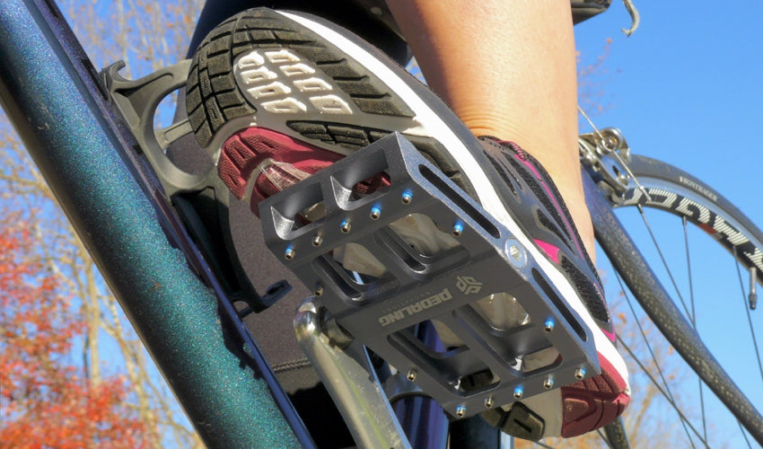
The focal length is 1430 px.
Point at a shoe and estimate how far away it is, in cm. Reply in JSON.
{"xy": [355, 106], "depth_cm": 59.5}
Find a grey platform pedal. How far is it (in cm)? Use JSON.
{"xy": [426, 281], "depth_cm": 58.0}
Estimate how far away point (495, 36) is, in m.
0.685
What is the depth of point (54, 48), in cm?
68.7
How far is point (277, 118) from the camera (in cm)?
60.9
